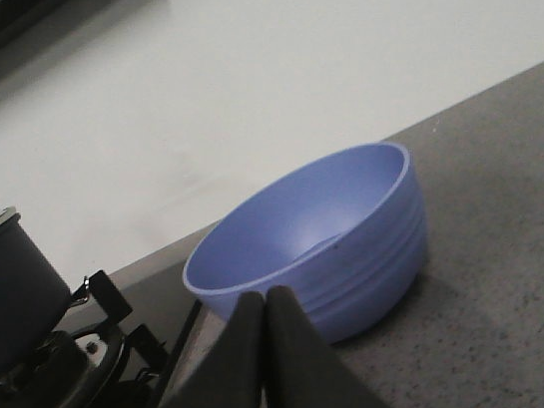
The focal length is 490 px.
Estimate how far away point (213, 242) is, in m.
0.329
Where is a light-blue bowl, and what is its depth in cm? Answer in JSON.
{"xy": [340, 198], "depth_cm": 34.5}
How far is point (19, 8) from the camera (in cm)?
49.9
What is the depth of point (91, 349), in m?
0.429
